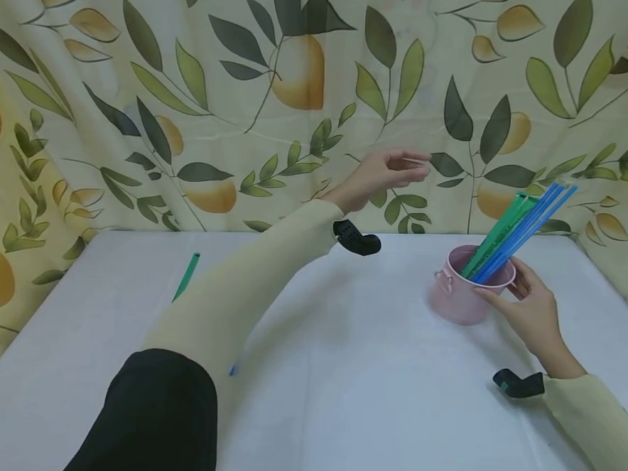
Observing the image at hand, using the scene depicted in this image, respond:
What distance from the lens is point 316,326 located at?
20.98 inches

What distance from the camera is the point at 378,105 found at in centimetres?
52.1

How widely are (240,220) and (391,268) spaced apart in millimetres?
320

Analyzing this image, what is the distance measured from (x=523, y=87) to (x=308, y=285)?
1.549 feet

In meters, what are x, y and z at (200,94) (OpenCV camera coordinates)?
(-0.171, -0.235, 0.507)

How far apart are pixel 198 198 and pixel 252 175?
126mm

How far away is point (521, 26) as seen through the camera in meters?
0.45

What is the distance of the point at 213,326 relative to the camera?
315 millimetres

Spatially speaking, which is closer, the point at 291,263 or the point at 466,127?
the point at 291,263

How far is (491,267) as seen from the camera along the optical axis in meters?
0.52

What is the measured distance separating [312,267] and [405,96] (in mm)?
350

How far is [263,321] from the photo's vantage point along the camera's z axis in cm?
53.6

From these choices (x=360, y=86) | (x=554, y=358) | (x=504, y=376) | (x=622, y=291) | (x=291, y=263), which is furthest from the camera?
(x=622, y=291)

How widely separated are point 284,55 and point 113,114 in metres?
0.30

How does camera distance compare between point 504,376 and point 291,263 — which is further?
point 504,376

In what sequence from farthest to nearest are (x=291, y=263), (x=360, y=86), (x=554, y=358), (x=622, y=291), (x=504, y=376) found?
(x=622, y=291) → (x=360, y=86) → (x=504, y=376) → (x=554, y=358) → (x=291, y=263)

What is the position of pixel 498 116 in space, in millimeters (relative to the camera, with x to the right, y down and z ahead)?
(288, -206, 541)

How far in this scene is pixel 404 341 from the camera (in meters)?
0.52

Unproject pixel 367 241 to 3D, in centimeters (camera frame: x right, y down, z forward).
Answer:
(6.3, 0.8, 40.1)

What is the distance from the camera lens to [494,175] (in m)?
0.62

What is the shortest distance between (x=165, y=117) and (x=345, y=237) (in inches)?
14.67

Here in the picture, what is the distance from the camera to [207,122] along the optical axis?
21.12 inches

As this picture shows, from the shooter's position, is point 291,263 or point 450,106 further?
point 450,106
